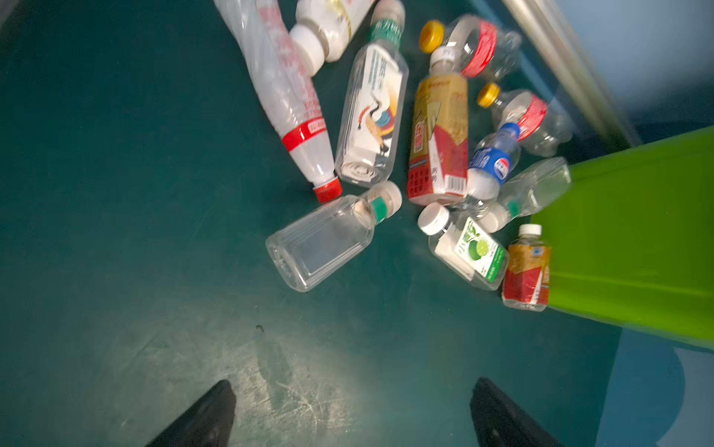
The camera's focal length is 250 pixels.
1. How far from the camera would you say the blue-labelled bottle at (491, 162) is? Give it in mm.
340
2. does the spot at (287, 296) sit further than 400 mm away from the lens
Nope
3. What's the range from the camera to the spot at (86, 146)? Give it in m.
0.216
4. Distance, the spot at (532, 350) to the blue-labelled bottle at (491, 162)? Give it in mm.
372
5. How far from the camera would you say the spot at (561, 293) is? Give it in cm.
40.1
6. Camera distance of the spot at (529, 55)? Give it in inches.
16.0
